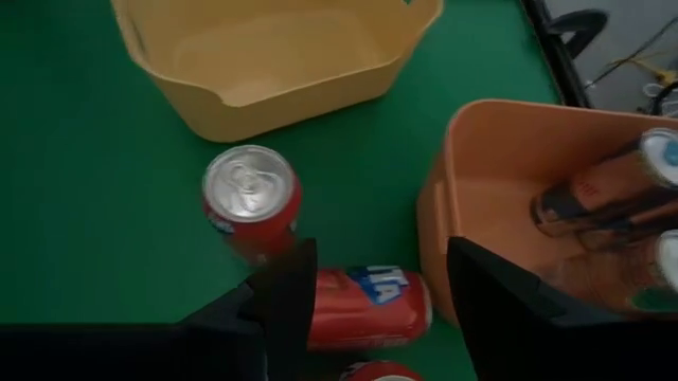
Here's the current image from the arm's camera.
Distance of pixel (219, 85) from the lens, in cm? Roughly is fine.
39 centimeters, roughly.

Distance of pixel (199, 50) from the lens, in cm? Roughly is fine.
40 centimeters, roughly.

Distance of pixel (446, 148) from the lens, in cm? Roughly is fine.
26 centimeters, roughly.

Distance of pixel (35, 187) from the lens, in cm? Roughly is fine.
31 centimeters, roughly.

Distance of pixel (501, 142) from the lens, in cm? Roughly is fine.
32 centimeters, roughly.

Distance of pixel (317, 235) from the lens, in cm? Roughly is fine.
34 centimeters, roughly.

